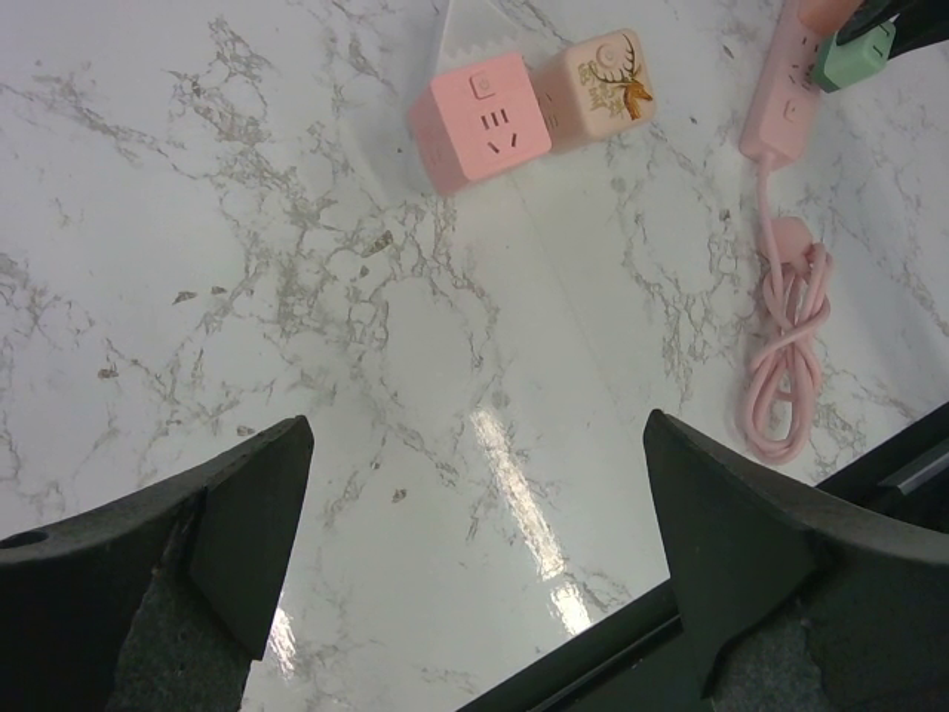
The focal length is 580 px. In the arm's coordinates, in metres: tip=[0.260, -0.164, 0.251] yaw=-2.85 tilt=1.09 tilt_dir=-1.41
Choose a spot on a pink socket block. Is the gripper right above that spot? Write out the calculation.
Pink socket block: at (476, 122)
Going straight down, the gripper lands at: (392, 457)
Error right in the image: about 0.032 m
Error up in the image: about 0.181 m
Image right, in the arm's axes = (cos(yaw), sin(yaw)) = (cos(-2.85), sin(-2.85)) = (-0.958, -0.287)
Image up, in the arm's axes = (-sin(yaw), cos(yaw)) = (0.287, -0.958)
Move = error right * image right + error up * image up = 0.032 * (-0.958, -0.287) + 0.181 * (0.287, -0.958) = (0.021, -0.183) m
Goal = tip + move = (0.260, -0.164) + (0.021, -0.183) = (0.281, -0.347) m
Distance to move = sqrt(0.021^2 + (-0.183)^2) = 0.184 m
Lined up (within 0.02 m)? 0.184 >= 0.02, so no
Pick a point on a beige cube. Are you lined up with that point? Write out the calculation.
Beige cube: at (595, 88)
Going straight down, the gripper lands at: (392, 457)
Error right in the image: about 0.105 m
Error up in the image: about 0.216 m
Image right, in the arm's axes = (cos(yaw), sin(yaw)) = (cos(-2.85), sin(-2.85)) = (-0.958, -0.287)
Image up, in the arm's axes = (-sin(yaw), cos(yaw)) = (0.287, -0.958)
Move = error right * image right + error up * image up = 0.105 * (-0.958, -0.287) + 0.216 * (0.287, -0.958) = (-0.039, -0.237) m
Goal = tip + move = (0.260, -0.164) + (-0.039, -0.237) = (0.221, -0.401) m
Distance to move = sqrt((-0.039)^2 + (-0.237)^2) = 0.240 m
Lined up (within 0.02 m)? 0.240 >= 0.02, so no
